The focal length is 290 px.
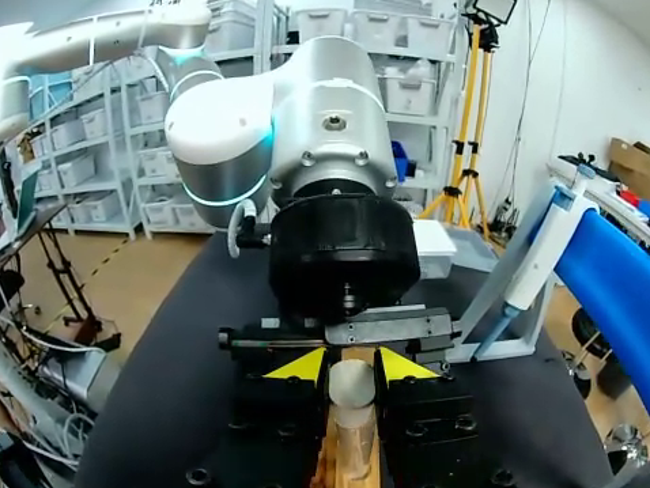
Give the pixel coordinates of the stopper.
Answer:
(351, 385)

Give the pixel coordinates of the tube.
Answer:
(351, 451)

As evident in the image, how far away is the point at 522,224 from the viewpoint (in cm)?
25.3

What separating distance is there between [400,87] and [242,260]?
54.22 inches

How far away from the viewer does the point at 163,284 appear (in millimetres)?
1688

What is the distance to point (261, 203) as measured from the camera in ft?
1.055

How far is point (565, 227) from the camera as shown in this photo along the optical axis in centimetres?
17.7

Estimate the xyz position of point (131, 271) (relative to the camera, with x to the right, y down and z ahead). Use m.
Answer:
(-1.477, 0.197, 1.809)

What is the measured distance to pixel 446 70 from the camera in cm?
161.1

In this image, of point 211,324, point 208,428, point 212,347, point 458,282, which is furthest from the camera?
point 458,282

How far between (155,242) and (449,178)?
2338mm

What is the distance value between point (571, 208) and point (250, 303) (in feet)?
1.542

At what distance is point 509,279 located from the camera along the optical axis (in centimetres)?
27.3

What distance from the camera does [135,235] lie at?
7.309ft

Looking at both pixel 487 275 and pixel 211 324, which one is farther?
pixel 487 275

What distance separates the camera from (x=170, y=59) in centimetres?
40.3

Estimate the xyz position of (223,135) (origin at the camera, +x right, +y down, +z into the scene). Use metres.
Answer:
(-0.086, -0.090, 0.217)

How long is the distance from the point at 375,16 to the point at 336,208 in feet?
5.816

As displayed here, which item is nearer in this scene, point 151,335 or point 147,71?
point 151,335
